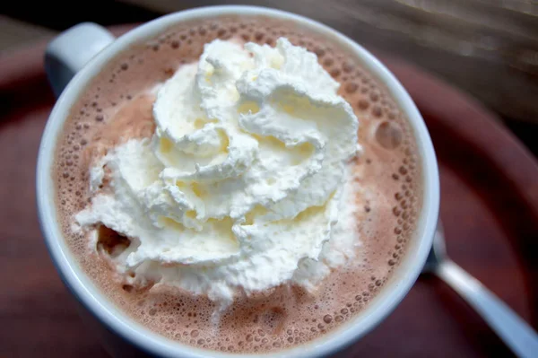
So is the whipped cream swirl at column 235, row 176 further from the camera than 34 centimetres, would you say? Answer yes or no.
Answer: No.
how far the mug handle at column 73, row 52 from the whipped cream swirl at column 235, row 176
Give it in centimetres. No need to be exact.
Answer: 6 centimetres.
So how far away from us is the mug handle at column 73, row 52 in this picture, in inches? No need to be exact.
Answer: 7 inches.
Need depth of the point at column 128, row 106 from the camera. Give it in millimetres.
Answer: 188 millimetres.
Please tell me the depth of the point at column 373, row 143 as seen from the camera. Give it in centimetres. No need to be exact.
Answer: 19 centimetres.
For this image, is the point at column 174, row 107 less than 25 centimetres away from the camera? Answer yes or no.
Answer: Yes.
